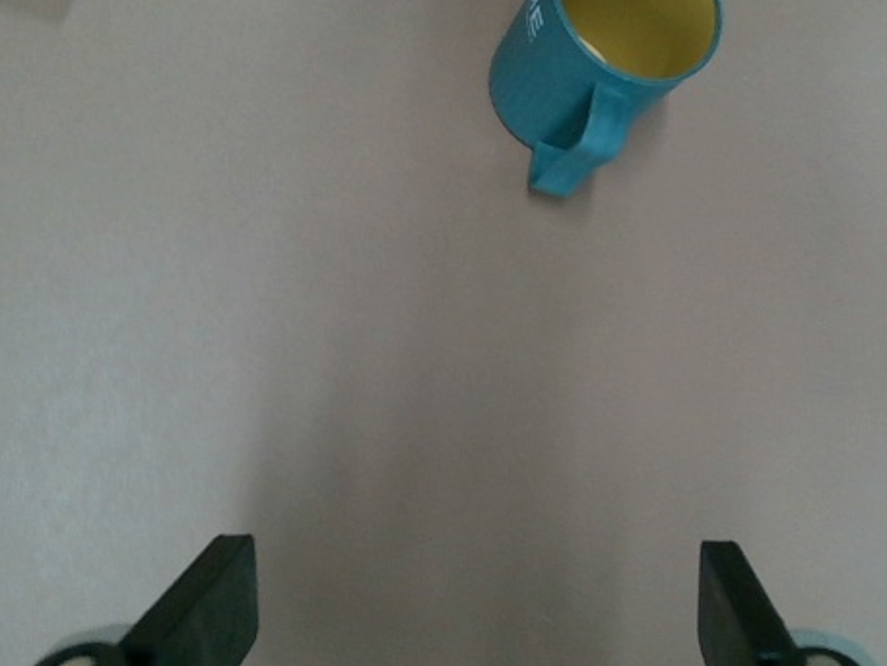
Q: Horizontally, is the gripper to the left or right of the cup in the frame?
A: left
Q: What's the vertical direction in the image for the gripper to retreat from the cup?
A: down
